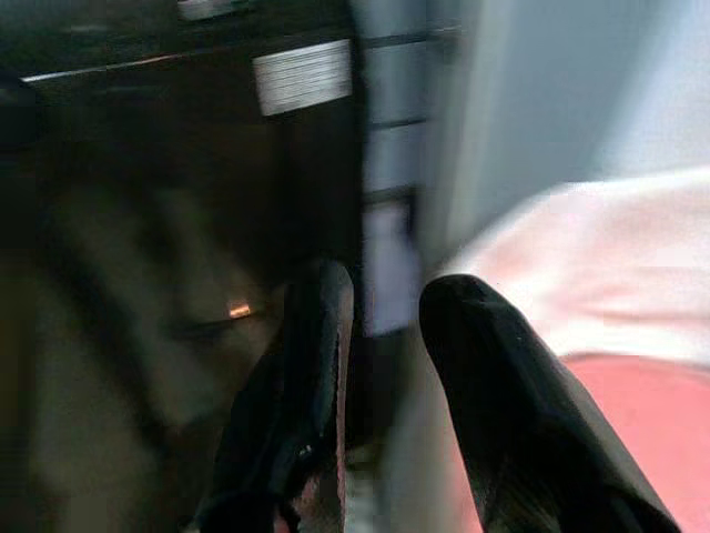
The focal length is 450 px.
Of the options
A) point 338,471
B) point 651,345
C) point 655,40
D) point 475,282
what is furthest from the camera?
point 651,345

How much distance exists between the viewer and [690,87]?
213 millimetres

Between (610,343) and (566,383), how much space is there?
0.756 feet

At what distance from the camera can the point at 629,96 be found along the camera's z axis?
8.21 inches

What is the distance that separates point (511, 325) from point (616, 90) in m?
0.188

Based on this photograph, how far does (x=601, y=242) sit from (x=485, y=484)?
0.641ft

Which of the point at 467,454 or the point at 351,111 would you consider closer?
the point at 467,454

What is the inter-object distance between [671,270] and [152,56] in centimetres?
32.3

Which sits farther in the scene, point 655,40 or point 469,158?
point 469,158

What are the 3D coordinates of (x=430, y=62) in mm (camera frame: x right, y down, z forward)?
(49, -128, 290)

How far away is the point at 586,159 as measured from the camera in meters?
0.227

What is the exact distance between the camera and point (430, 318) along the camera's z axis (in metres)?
0.093

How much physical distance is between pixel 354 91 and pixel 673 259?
0.746 ft

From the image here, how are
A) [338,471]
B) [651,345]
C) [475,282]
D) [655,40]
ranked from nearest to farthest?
[338,471] → [475,282] → [655,40] → [651,345]

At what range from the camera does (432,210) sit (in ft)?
1.127

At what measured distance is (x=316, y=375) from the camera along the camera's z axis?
0.064m

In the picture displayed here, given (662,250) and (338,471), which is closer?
(338,471)

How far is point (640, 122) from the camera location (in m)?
0.217

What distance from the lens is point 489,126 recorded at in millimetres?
269

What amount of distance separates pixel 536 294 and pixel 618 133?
88 millimetres

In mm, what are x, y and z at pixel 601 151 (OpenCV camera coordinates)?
(124, -55, 224)

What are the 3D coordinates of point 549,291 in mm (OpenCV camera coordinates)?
(99, 15, 229)

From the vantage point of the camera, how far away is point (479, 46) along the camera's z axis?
0.256 metres
